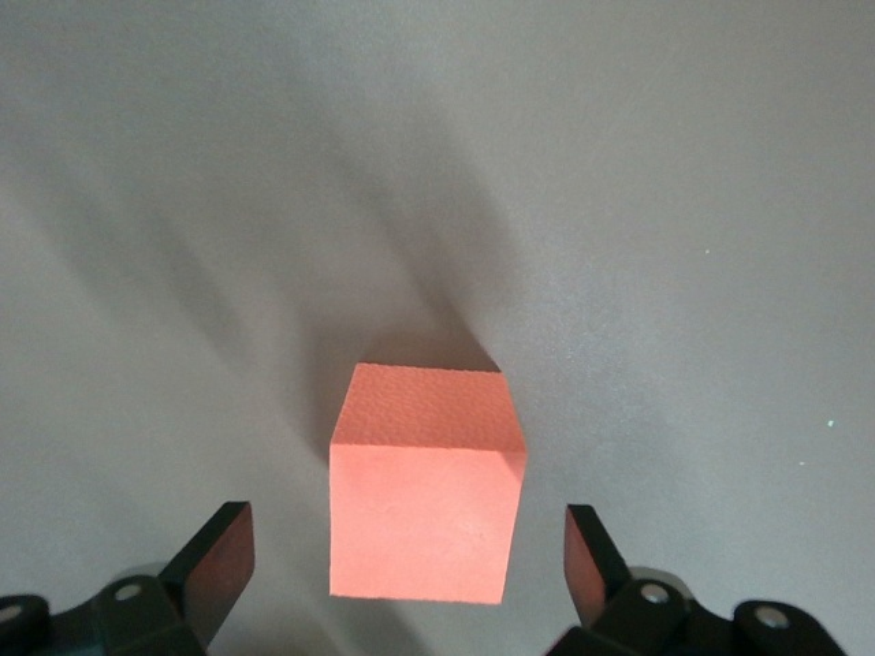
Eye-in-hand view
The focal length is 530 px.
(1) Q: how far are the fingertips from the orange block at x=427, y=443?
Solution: It's 2.9 cm.
